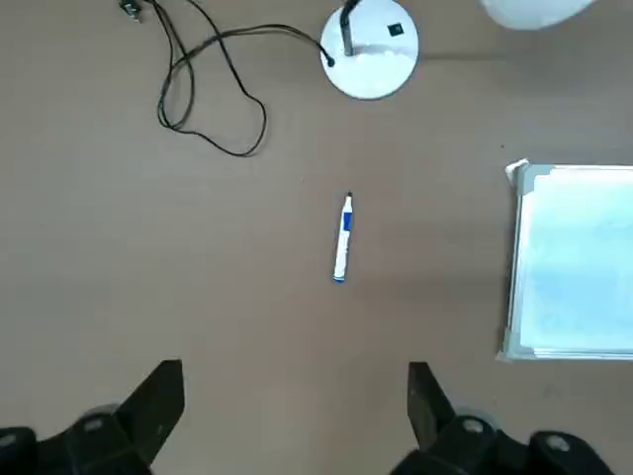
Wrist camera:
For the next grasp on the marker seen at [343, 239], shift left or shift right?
Right
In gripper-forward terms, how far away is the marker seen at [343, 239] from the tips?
43.2 cm
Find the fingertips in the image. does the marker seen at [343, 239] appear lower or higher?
Higher
